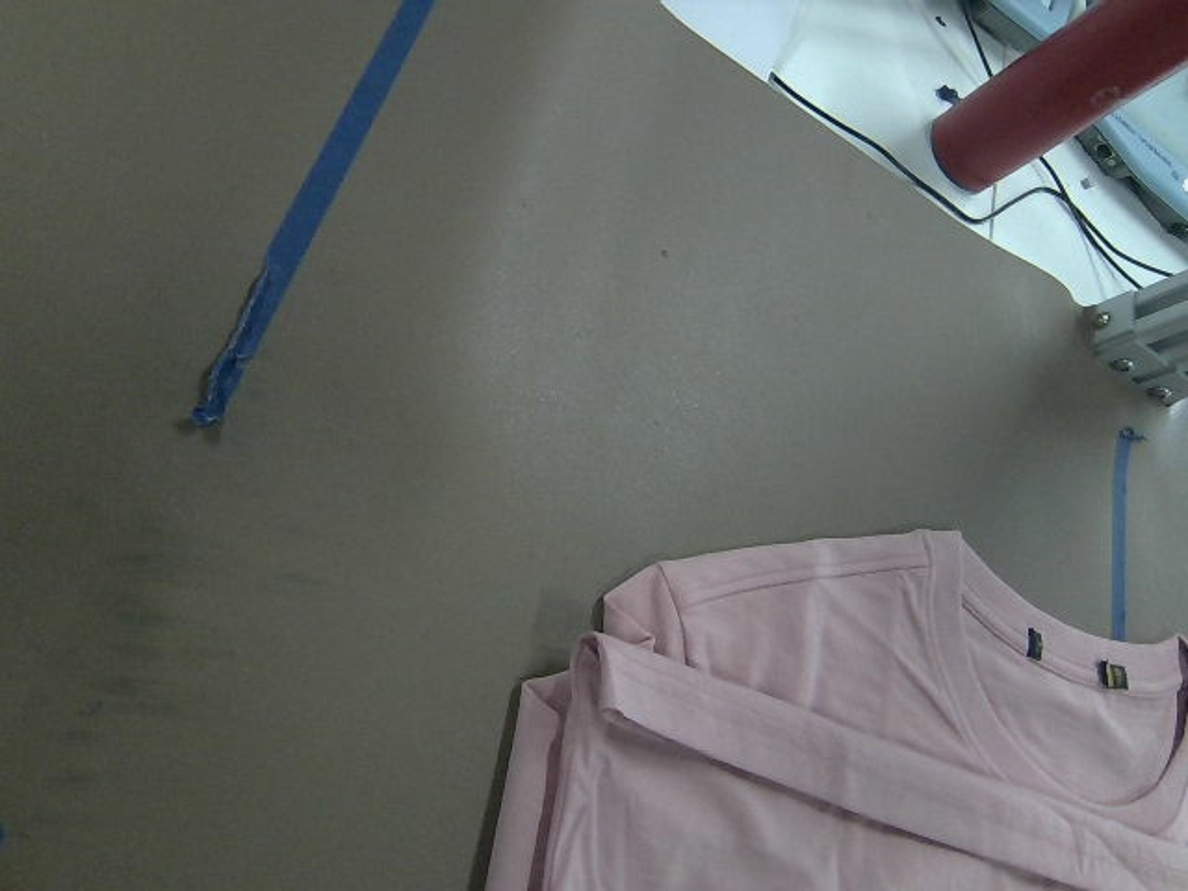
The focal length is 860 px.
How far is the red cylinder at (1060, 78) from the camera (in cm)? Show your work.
True span ≈ 6.1 cm
Edge pixels: (1039, 44), (1089, 124)
Apparent span = √((1089 - 1039)² + (124 - 44)²) = 94 px
Depth = focal length · true span / apparent span = 860 · 6.1 / 94 = 55.8 cm
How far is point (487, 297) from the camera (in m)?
0.29
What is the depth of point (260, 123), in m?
0.27
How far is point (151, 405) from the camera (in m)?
0.23
